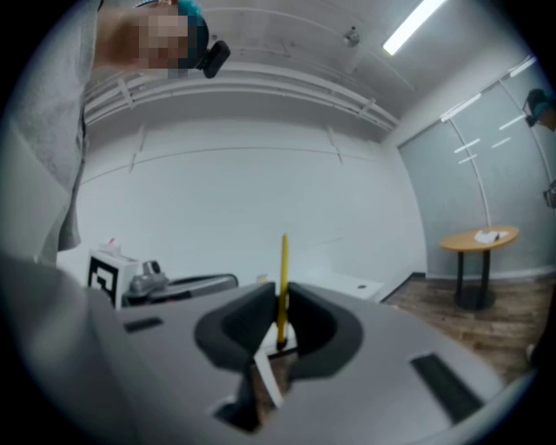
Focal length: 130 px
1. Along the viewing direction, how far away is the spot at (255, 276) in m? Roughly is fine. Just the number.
1.0
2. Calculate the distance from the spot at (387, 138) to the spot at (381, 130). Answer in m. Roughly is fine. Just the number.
0.2
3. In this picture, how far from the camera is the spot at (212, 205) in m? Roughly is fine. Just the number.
1.0
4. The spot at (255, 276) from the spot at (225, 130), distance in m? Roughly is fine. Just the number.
1.5
